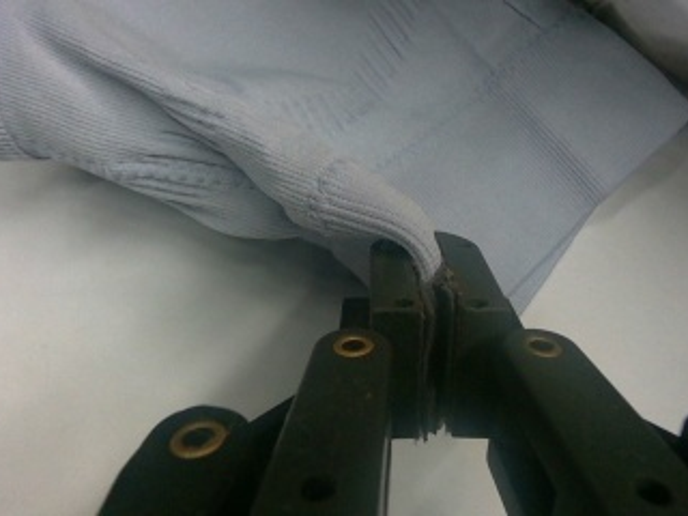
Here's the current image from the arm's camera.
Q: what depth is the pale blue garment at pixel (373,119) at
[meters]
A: roughly 0.169 meters
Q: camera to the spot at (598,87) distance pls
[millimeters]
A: roughly 185 millimeters
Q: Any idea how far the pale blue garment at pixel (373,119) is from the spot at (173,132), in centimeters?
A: roughly 7.9 centimeters
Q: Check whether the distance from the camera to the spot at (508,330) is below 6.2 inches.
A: yes
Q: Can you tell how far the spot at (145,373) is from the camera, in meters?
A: roughly 0.128 meters
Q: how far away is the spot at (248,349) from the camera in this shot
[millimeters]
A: roughly 132 millimeters
